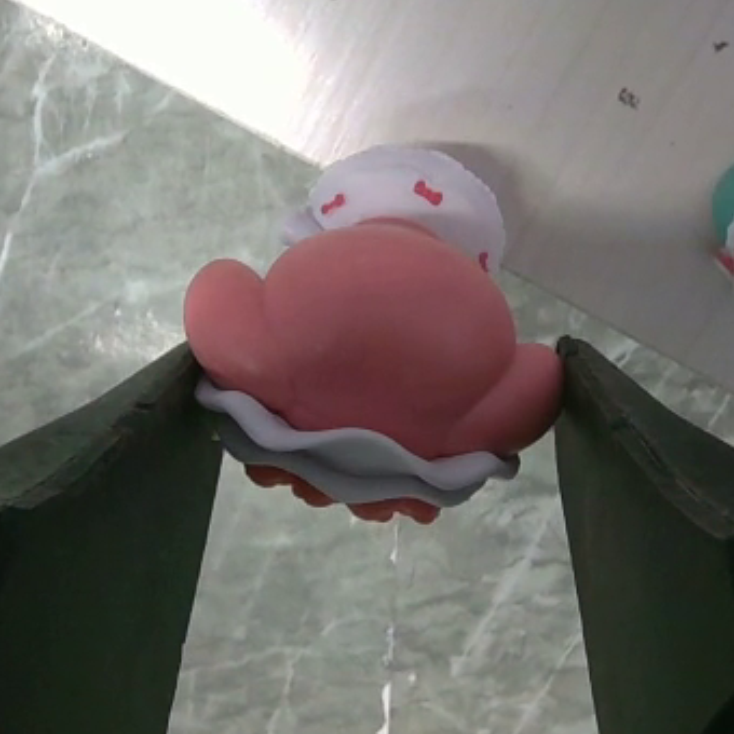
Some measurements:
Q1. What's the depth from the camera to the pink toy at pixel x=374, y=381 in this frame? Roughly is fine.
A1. 12 centimetres from the camera.

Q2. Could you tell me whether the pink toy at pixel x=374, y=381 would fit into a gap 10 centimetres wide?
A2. Yes

